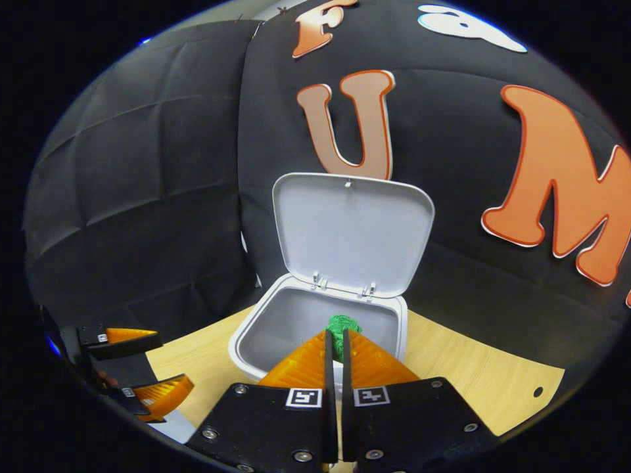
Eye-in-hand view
<question>Estimate the true distance between the spot at pixel (424, 236) and the table located at (466, 374). In centimetres, please. Answer in JSON.</question>
<answer>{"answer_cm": 49.7}</answer>
<question>What distance is the small green crumpled paper located at (341, 327) from the camera at, in centimetres? Answer in JSON.</question>
<answer>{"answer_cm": 13.9}</answer>
<question>Tell me by how much the table located at (466, 374) is farther from the camera than the spot at pixel (424, 236). In centimetres, please. Answer in JSON.</question>
<answer>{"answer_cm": 9.0}</answer>
<question>Between the spot at pixel (280, 290) and the spot at pixel (225, 251), which is at greater depth? Answer in JSON.</question>
<answer>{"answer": "spot at pixel (225, 251)"}</answer>
